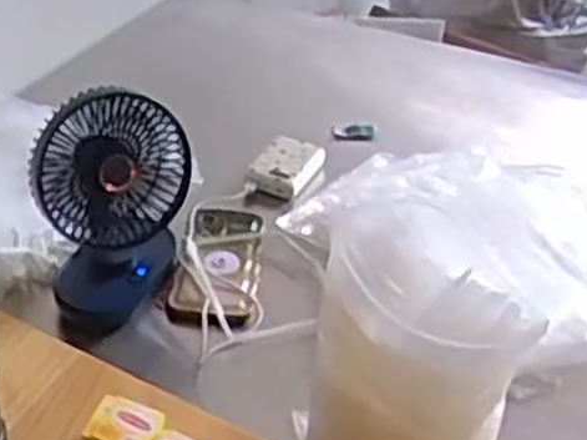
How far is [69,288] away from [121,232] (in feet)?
0.27

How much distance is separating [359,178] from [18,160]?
0.40 metres

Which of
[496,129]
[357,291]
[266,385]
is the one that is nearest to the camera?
[357,291]

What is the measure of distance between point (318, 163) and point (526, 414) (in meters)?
0.41

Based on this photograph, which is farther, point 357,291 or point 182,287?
point 182,287

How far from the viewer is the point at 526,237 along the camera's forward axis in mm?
1132

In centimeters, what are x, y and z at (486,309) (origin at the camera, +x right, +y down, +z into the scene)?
(12.2, 5.6, 67.7)

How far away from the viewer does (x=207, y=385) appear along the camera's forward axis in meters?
0.91

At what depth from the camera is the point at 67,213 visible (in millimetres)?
912

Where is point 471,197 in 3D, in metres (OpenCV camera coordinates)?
(0.195, -0.028, 1.153)

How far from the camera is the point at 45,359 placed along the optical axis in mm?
842

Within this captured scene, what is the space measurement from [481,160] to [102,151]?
46.9 centimetres

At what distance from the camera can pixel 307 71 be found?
1.49 meters

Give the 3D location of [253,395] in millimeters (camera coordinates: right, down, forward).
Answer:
(-38, 156, 916)

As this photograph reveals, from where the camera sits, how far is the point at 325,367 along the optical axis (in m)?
0.75

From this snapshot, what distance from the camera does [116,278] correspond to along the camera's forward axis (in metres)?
0.96

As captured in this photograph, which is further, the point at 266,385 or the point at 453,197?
the point at 453,197

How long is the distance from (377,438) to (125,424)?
185 millimetres

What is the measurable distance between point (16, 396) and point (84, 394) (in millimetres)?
57

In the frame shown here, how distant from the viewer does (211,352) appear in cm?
93.1

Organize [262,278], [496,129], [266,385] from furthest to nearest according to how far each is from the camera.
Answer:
[496,129] → [262,278] → [266,385]

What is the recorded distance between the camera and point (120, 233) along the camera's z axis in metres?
0.97

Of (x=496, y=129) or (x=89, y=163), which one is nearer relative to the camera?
(x=89, y=163)
